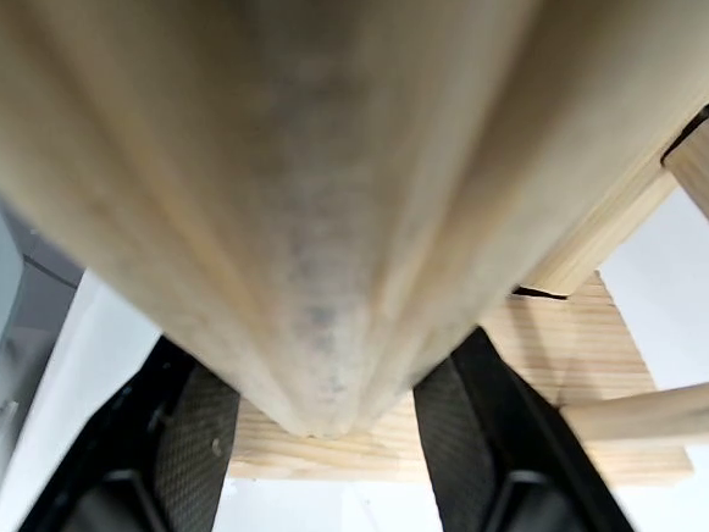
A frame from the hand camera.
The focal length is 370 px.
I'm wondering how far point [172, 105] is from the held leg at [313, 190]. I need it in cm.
1.6
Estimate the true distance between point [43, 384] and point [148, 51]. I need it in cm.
23.5
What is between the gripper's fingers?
A pale, grooved wooden piece is between the fingers.
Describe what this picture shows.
A close-up view looks down past a large, pale wooden piece with long grooves, which sits between two black gripper fingers with textured pads. Behind it are more pieces of light wood, including a flat board and a rod, on a white surface. A grey area is visible at the left edge.
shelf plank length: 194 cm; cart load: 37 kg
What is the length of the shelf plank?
194 cm
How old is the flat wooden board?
I can't tell its age from the photo.
